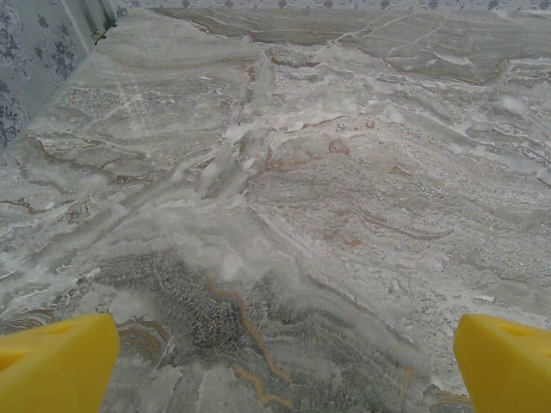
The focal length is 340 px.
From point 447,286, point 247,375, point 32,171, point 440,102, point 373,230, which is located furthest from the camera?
point 440,102

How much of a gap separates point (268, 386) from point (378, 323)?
0.185 feet

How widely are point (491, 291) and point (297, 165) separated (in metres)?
0.126

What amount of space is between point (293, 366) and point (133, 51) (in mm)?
314

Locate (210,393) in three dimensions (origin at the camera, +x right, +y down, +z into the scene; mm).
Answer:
(-26, 77, 139)

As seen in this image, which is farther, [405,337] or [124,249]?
[124,249]

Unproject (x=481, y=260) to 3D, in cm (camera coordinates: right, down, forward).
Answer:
(10.7, 2.8, 17.2)

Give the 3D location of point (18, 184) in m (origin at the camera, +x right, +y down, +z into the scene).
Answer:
(-0.165, -0.014, 0.216)

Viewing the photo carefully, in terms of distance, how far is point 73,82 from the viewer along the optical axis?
29.0 centimetres

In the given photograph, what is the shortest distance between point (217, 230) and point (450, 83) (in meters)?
0.221

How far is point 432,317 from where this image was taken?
0.508 feet

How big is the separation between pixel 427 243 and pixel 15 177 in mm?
259

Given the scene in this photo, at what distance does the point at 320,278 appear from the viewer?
169 mm

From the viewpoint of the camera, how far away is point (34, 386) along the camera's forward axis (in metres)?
0.063

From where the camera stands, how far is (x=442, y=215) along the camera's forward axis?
0.624 feet

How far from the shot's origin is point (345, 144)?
22.9cm

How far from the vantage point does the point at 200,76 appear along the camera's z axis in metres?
0.288

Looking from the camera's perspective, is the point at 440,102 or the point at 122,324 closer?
the point at 122,324

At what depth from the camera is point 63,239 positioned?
0.188 meters

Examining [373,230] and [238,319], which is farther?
[373,230]

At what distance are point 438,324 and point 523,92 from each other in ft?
0.697

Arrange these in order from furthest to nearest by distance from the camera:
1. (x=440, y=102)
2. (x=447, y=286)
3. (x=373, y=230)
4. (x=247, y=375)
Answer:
(x=440, y=102) > (x=373, y=230) > (x=447, y=286) > (x=247, y=375)

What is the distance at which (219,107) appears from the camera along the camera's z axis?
0.853 feet
